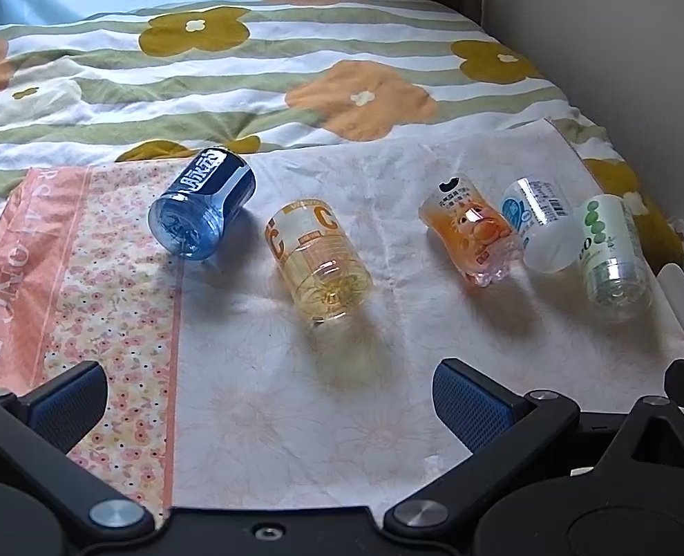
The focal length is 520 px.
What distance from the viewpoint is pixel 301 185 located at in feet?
1.633

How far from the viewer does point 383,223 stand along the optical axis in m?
0.472

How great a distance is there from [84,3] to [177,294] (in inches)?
56.68

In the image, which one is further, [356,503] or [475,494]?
[356,503]

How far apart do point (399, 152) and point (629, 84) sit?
0.780 meters

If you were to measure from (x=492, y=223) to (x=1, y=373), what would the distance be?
0.404 metres

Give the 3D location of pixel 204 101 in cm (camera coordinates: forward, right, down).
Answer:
(90.7, -25.5, -33.3)

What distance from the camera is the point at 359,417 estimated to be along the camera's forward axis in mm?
349

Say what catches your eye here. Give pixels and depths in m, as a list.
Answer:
- flowered quilt [156,93]: 0.921 m
- yellow cup [318,261]: 0.368 m
- blue cup [202,204]: 0.392 m
- orange cup [470,230]: 0.405 m
- white cup [541,225]: 0.415 m
- green-print cup [612,258]: 0.391 m

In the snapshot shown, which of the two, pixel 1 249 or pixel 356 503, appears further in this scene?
pixel 1 249

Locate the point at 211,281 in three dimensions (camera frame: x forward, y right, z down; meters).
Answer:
(0.413, -0.107, 0.003)

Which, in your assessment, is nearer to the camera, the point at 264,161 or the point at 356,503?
the point at 356,503

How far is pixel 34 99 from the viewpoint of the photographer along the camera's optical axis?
888 millimetres

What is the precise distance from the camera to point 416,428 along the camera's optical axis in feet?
1.139

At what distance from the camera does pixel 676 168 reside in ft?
2.923

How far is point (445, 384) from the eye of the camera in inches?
5.29

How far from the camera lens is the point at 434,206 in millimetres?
434

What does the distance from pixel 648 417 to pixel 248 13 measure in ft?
4.169
